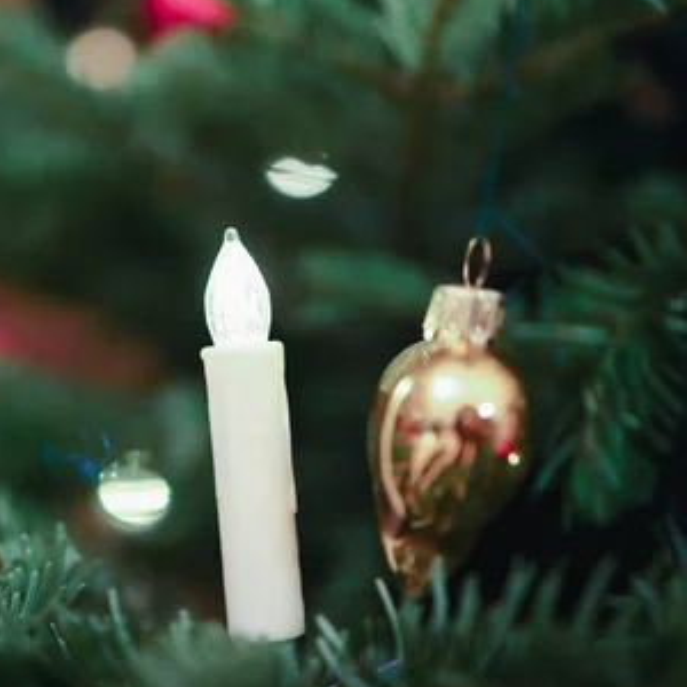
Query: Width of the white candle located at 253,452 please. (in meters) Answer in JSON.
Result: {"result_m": 0.017}
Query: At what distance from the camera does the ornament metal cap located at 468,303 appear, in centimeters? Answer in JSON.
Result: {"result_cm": 41.1}
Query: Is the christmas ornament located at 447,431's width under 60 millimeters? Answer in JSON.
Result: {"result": true}
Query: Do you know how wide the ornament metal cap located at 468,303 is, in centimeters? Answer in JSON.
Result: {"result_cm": 1.8}
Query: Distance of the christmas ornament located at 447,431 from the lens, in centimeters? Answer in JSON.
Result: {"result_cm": 40.3}
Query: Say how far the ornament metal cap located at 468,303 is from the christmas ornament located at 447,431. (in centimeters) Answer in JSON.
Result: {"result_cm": 3.2}
